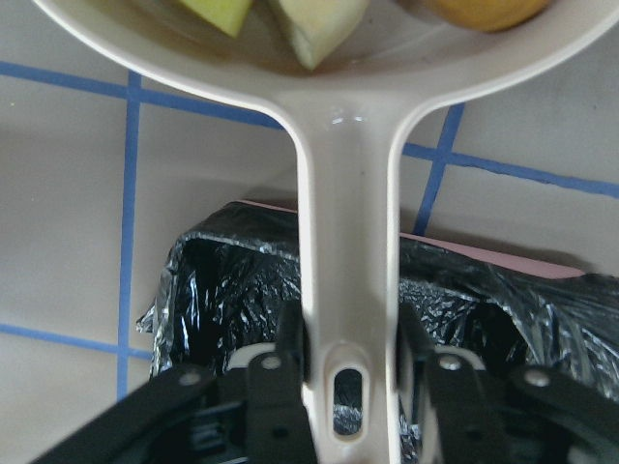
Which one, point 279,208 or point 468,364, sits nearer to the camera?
point 468,364

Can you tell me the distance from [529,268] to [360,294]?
248 mm

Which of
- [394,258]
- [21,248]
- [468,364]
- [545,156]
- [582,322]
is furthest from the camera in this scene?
[21,248]

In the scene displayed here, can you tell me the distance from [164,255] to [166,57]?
266 millimetres

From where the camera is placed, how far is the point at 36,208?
36.6 cm

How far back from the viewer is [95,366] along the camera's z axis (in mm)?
409

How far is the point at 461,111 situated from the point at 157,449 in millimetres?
313

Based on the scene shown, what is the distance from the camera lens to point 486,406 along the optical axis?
3.54 inches

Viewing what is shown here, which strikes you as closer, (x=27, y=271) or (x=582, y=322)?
(x=582, y=322)

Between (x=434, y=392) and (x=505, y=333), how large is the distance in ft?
1.014

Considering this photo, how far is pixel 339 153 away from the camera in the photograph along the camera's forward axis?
0.135 m

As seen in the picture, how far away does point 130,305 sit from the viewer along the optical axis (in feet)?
1.281

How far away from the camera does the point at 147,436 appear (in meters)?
0.087

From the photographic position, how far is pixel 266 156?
1.160 ft

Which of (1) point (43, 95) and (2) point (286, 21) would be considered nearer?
(2) point (286, 21)

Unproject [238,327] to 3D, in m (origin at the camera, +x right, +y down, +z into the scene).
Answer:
(-0.061, 0.078, 0.361)

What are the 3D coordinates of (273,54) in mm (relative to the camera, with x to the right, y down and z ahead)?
(-15, -65, 163)

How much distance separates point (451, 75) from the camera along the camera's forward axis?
139mm

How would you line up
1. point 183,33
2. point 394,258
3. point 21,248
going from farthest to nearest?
point 21,248, point 183,33, point 394,258

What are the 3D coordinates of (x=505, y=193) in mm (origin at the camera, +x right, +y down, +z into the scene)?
(150, -29, 350)

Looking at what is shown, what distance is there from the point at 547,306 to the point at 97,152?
353mm

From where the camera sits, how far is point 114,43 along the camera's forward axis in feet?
0.411

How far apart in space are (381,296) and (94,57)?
304 millimetres
